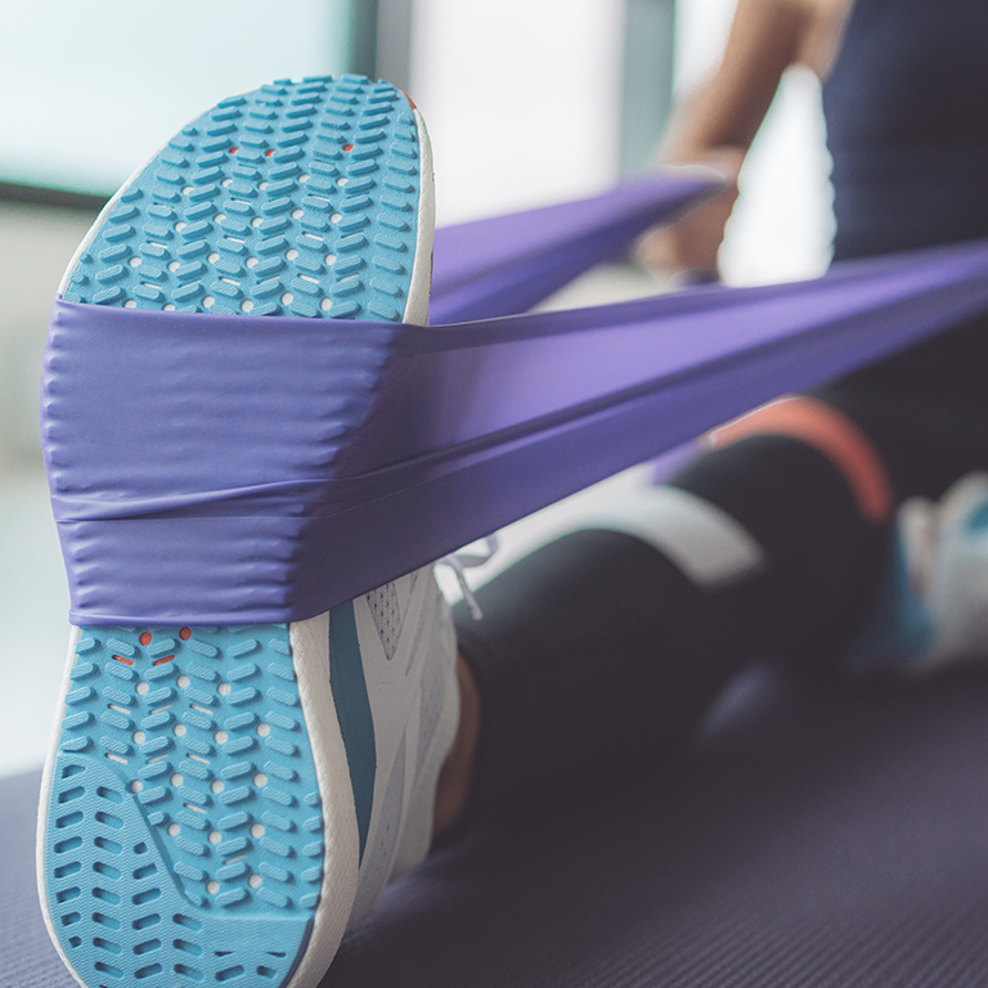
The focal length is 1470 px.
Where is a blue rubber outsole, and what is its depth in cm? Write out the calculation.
Pixel: (269, 210)
Endpoints: (63, 292), (418, 161)
Apparent span = sqrt((418 - 63)^2 + (292 - 161)^2) = 378 px
Actual span ≈ 10.3 cm
Depth = focal length * actual span / apparent span = 1470 * 10.3 / 378 = 40.1 cm
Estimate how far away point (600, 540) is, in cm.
54.7
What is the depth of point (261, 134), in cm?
41.4
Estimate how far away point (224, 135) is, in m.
0.415
